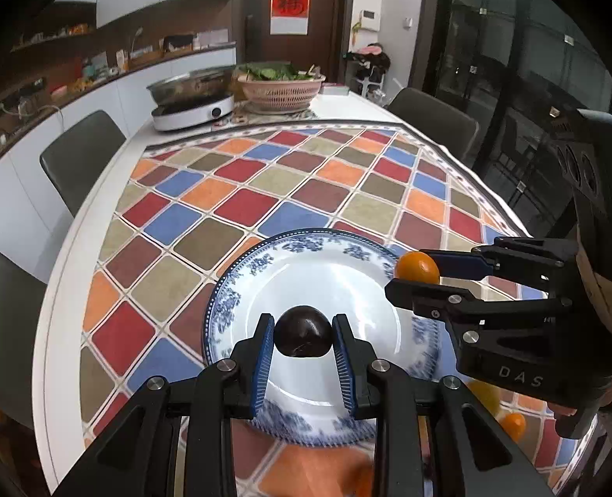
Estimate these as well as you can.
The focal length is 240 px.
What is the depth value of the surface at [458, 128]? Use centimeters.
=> 54.0 cm.
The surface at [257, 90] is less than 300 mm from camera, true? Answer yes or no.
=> No.
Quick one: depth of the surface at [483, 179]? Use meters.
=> 1.146 m.
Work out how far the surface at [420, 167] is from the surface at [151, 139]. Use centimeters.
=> 67.0 cm.
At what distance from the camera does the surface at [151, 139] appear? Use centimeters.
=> 50.8 cm.
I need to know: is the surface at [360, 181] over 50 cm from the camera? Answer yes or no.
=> No.
